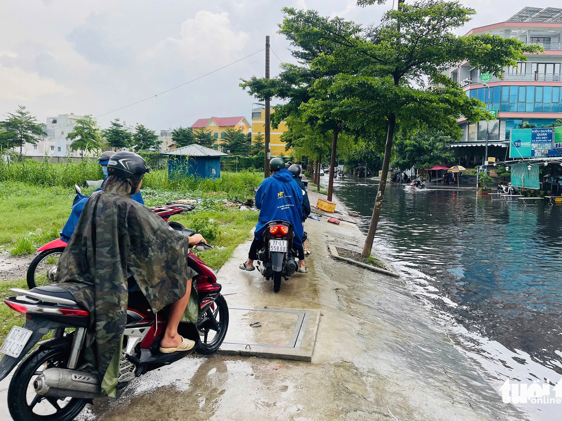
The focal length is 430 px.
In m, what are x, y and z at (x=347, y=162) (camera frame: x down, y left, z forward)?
(-8.51, -11.75, 75.62)

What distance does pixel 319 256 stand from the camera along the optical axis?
9159 mm

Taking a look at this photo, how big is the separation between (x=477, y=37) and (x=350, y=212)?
13908 millimetres

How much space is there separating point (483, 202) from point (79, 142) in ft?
137

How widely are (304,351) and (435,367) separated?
170 centimetres

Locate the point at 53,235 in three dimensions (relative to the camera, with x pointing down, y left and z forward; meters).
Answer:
(0.49, 4.41, 8.50)

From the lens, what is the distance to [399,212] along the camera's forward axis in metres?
21.8

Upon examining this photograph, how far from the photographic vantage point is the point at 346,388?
3.54m

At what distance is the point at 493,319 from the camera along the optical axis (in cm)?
681

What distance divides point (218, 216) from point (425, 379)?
30.5ft

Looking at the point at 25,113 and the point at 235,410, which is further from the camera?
the point at 25,113

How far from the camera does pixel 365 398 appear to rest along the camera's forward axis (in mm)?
3435

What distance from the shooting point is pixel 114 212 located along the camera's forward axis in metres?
2.77

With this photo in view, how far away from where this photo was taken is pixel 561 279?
29.9 feet

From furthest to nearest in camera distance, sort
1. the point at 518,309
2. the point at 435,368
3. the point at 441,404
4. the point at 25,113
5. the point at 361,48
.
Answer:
1. the point at 25,113
2. the point at 361,48
3. the point at 518,309
4. the point at 435,368
5. the point at 441,404

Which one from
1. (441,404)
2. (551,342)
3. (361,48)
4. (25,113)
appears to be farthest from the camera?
(25,113)

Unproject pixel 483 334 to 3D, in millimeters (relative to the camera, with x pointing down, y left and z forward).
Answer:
(1821, -2957, 6216)

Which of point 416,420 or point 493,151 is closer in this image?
point 416,420

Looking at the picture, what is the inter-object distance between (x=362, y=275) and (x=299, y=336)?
4.55m

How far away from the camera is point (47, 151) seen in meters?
20.2

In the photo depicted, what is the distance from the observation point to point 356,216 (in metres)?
20.6

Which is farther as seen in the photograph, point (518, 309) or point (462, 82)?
point (462, 82)

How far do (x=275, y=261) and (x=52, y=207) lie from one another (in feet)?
31.0
